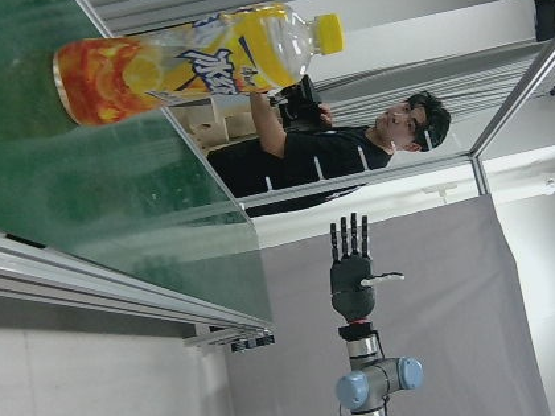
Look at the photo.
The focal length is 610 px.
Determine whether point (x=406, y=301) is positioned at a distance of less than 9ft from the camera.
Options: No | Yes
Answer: Yes
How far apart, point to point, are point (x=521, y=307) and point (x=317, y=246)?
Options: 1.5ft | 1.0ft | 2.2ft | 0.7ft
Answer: 2.2ft
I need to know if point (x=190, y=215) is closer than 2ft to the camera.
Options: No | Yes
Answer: No
